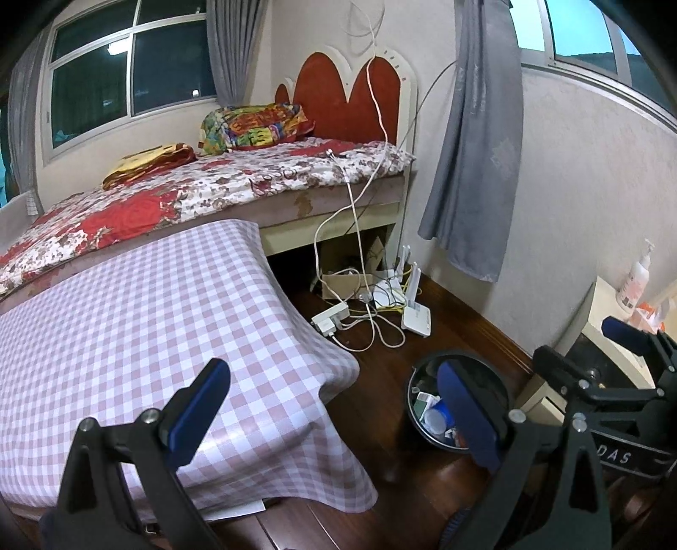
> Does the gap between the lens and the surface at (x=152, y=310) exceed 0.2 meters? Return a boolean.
true
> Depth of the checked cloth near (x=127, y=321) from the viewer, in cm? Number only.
30.8
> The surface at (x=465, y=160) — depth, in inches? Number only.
22.0
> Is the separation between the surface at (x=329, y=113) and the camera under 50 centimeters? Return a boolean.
false
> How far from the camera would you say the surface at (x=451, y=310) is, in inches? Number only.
37.4
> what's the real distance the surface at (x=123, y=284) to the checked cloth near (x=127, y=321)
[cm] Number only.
13.1
